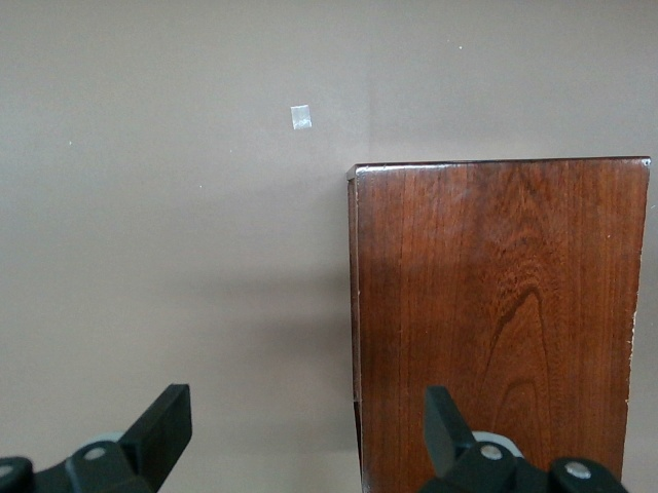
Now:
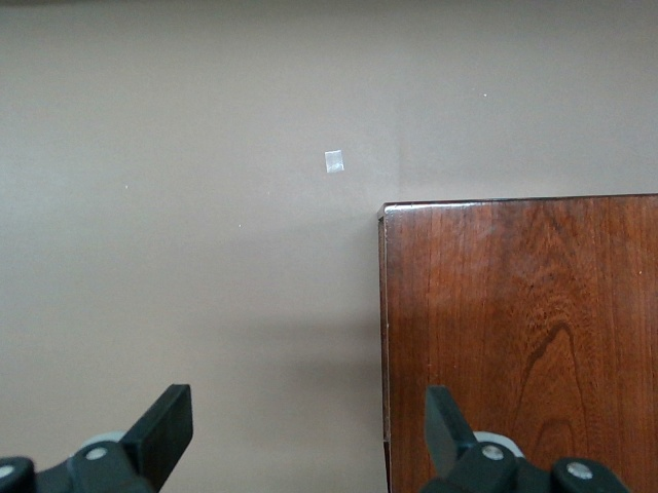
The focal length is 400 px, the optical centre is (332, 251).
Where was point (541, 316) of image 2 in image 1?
[512, 281]
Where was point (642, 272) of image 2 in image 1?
[610, 236]
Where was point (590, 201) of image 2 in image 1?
[565, 164]
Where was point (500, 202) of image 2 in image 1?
[475, 164]
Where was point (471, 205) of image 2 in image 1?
[446, 167]
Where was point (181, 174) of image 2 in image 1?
[133, 129]
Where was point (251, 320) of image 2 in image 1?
[216, 286]
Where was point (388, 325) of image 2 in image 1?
[359, 291]
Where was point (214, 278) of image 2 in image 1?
[175, 243]
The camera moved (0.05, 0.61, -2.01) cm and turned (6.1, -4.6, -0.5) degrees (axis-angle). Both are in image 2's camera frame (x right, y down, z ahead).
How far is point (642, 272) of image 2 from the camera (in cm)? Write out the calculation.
Match in image 1: (610, 236)
Lens distortion: small
Without the rotation = (610, 236) rotated by (-6.1, 4.6, 0.5) degrees = (661, 282)
Parallax in x = 661 − 642 = 19 px
Pixels from centre = 661 − 332 = 329 px
Depth = (focal length × move right − pixels from centre × move ahead) ÷ parallax = (400 × 0.05 − 329 × (-2.01)) ÷ 19 = (20 − (-661.29)) ÷ 19 = 681.29 ÷ 19 = 35.9 cm
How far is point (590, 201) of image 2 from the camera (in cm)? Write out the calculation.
Match in image 1: (565, 164)
Lens distortion: small
Without the rotation = (565, 164) rotated by (-6.1, 4.6, 0.5) degrees = (606, 207)
Parallax in x = 606 − 590 = 16 px
Pixels from centre = 606 − 332 = 274 px
Depth = (focal length × move right − pixels from centre × move ahead) ÷ parallax = (400 × 0.05 − 274 × (-2.01)) ÷ 16 = (20 − (-550.74)) ÷ 16 = 570.74 ÷ 16 = 35.7 cm
